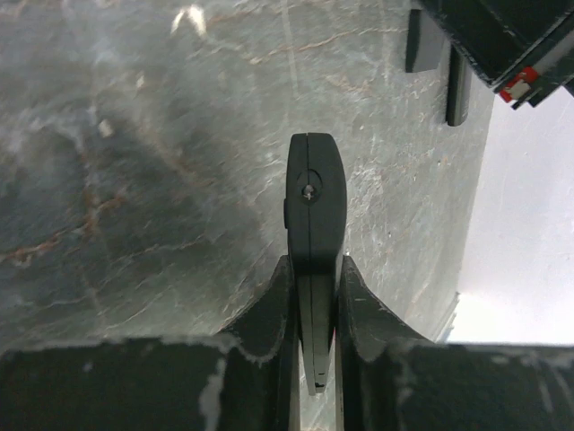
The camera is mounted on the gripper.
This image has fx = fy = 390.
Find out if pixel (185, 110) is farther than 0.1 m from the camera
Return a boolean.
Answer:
true
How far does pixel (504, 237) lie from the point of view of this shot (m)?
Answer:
0.628 m
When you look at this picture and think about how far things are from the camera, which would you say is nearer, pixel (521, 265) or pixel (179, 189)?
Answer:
pixel (179, 189)
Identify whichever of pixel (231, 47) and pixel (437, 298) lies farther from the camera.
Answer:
pixel (437, 298)
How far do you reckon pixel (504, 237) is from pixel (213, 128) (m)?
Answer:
0.640 m
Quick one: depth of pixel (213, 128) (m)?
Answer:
0.128 m
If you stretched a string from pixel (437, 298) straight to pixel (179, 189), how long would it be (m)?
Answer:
0.485 m
